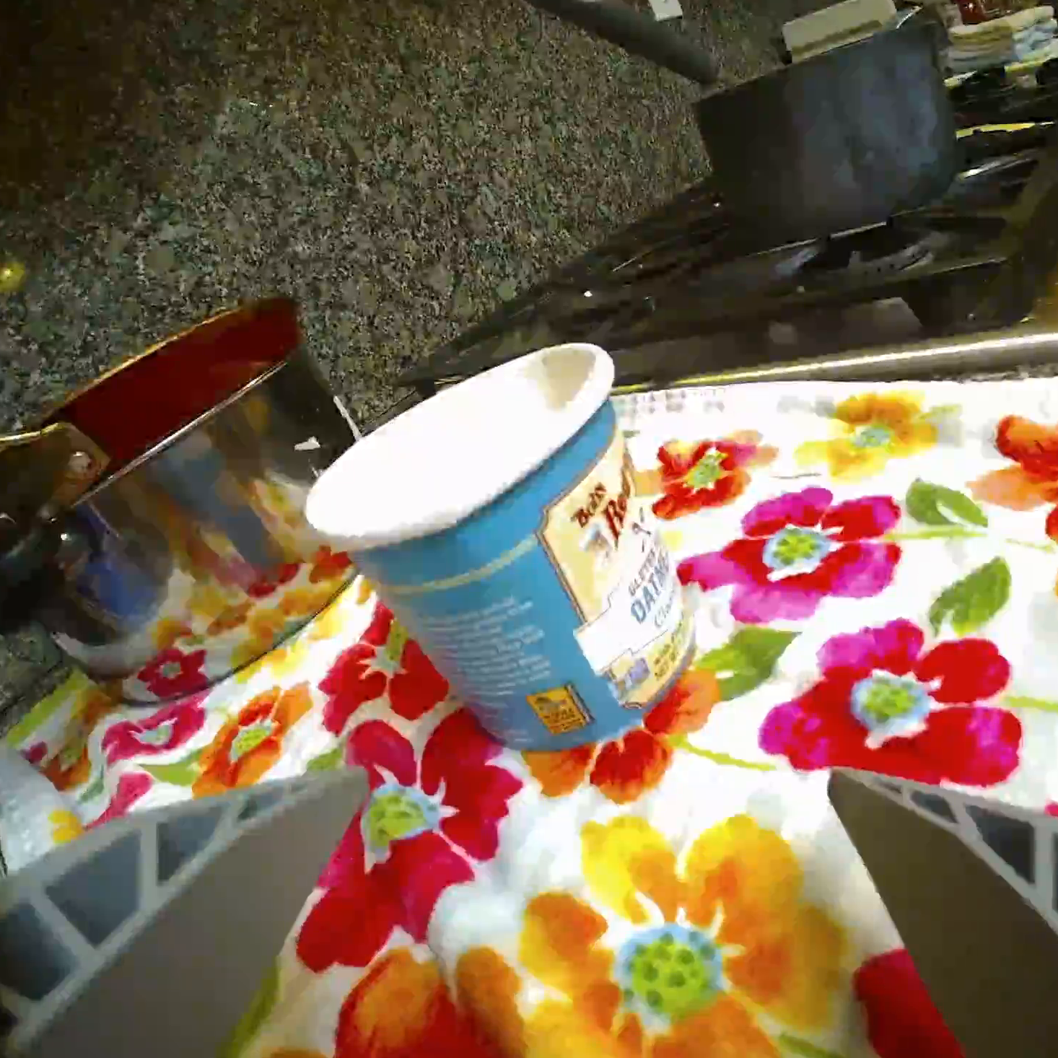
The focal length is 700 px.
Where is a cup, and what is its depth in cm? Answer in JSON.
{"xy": [490, 514], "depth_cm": 14.2}
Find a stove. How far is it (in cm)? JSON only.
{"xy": [977, 280], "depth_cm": 27.5}
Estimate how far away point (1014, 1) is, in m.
1.08
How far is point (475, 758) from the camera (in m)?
0.20
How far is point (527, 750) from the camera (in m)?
0.19
